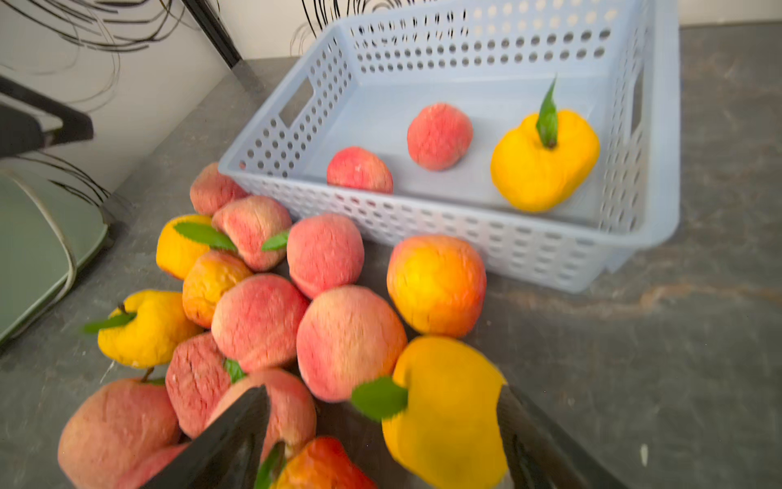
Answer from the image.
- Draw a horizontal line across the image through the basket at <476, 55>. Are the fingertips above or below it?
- below
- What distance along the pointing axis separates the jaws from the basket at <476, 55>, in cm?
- 31.3 cm
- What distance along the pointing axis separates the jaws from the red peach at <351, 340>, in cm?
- 5.6 cm
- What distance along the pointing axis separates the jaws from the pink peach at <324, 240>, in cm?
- 12.2 cm
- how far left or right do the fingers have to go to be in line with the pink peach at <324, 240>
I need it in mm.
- left by 45 mm
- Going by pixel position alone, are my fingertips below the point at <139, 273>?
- yes
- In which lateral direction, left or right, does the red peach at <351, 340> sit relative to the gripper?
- left
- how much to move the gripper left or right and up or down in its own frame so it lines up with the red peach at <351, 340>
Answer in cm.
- left by 1.9 cm / down by 3.0 cm
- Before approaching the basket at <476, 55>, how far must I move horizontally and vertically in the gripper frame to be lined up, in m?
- right by 0.106 m / up by 0.128 m
